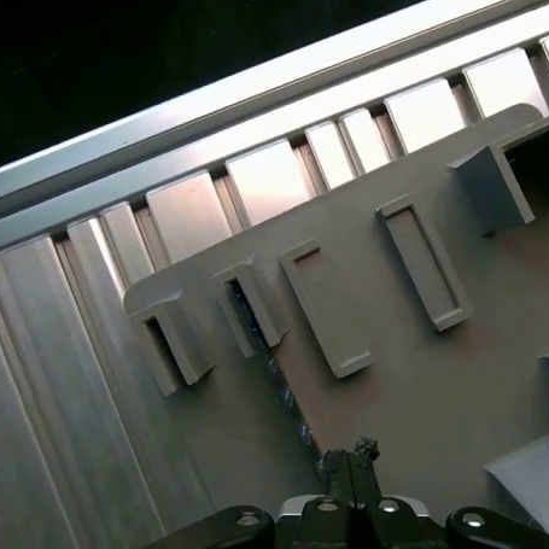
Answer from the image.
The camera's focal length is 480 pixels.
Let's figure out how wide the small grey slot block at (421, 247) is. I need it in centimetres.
1.9 centimeters.
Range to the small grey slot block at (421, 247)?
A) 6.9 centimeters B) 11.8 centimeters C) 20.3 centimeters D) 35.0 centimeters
C)
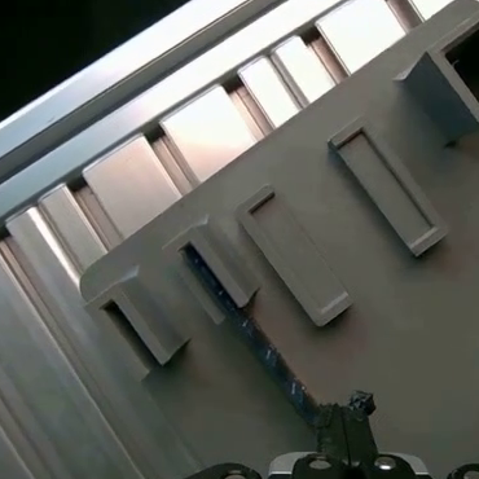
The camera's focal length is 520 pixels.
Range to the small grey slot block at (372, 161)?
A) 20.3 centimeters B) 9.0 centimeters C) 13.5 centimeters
A)
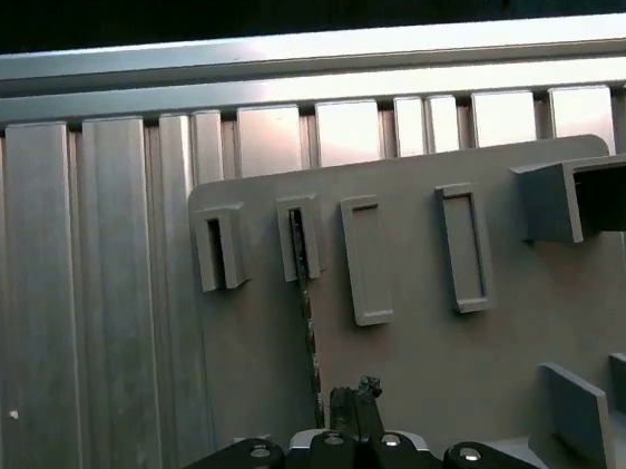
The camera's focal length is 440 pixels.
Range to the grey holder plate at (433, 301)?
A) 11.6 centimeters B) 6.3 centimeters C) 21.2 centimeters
C)
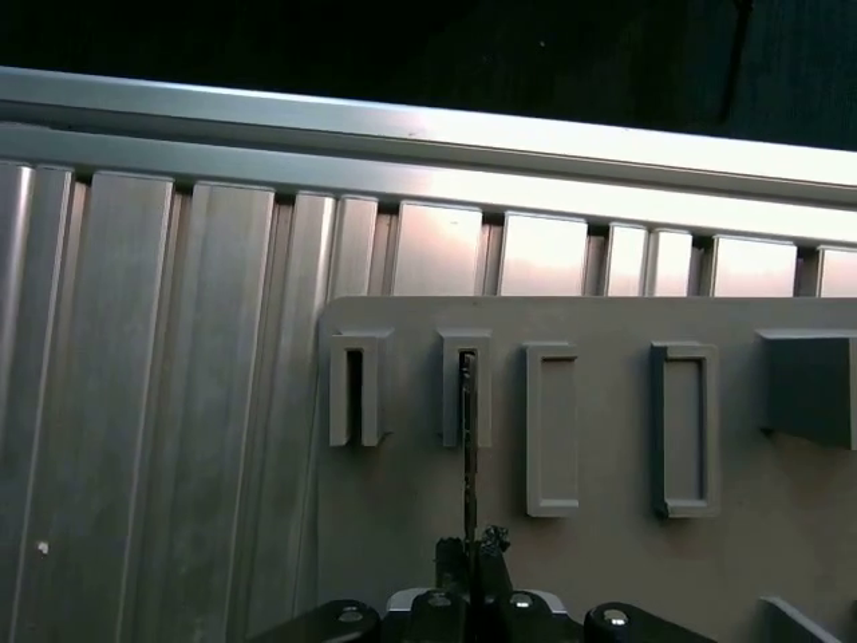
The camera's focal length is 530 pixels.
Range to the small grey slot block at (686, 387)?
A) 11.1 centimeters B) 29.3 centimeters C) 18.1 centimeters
C)
